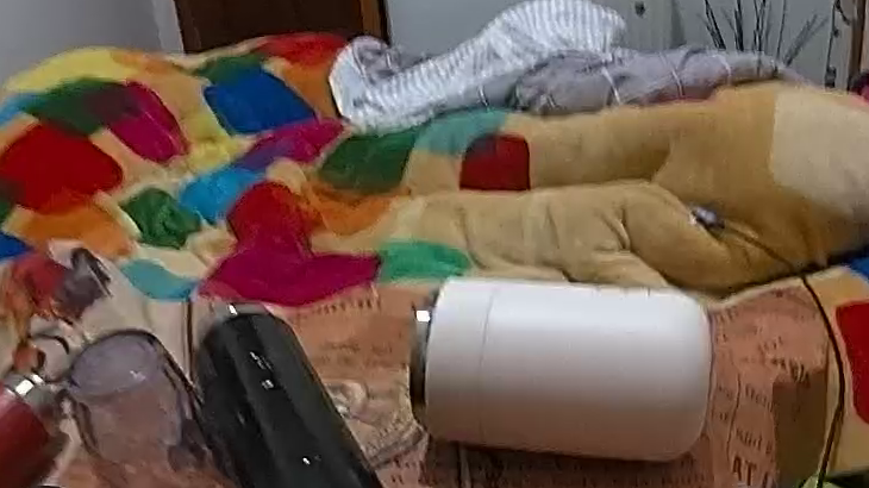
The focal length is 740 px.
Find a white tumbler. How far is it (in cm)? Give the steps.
Pixel: (520, 367)
Opposite edges: (410, 357), (709, 379)
Span in pixels = sqrt((709 - 410)**2 + (379 - 357)**2) = 300 px
Real span ~ 14.1 cm
Depth = focal length * real span / span in pixels = 740 * 14.1 / 300 = 34.8 cm
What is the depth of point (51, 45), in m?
2.139
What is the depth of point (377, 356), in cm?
58.7
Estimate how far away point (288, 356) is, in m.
0.379
